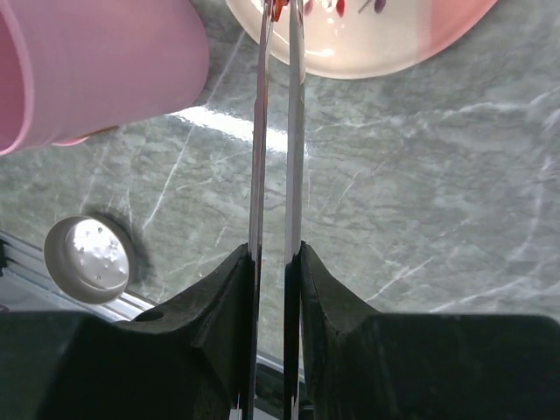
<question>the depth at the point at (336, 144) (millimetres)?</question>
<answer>roughly 279 millimeters</answer>
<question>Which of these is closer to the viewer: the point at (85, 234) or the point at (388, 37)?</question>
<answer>the point at (388, 37)</answer>
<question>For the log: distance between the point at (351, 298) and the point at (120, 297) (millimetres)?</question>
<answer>roughly 451 millimeters</answer>
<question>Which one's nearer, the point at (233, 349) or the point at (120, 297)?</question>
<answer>the point at (233, 349)</answer>
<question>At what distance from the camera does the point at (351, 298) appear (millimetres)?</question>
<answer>roughly 87 millimeters</answer>
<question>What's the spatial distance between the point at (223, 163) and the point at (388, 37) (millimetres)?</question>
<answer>roughly 173 millimeters</answer>
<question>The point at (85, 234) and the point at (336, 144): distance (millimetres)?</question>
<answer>roughly 326 millimeters</answer>
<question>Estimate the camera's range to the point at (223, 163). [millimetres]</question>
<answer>roughly 321 millimeters</answer>
